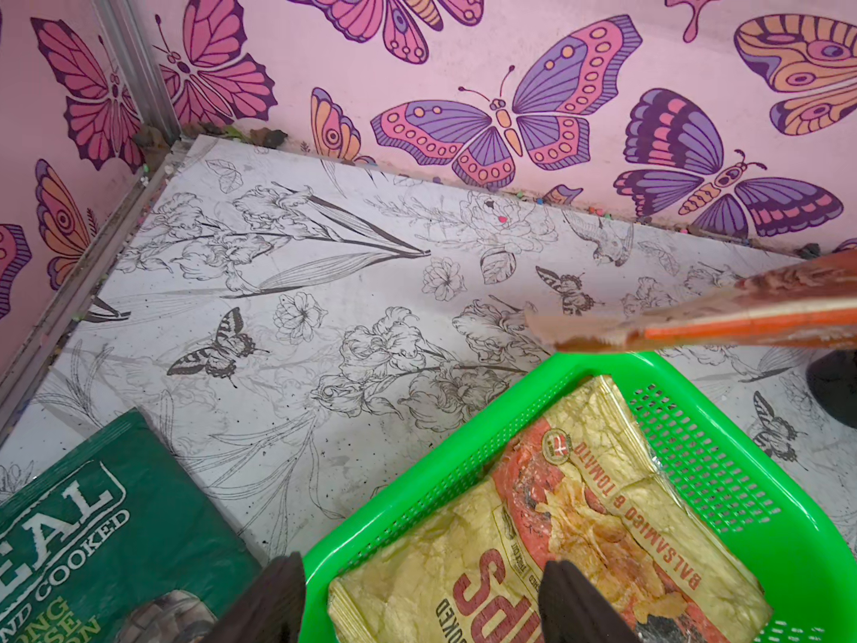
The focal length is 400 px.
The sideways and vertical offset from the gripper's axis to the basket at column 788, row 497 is 28 cm to the right and 14 cm down.
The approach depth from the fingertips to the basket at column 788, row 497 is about 16 cm.
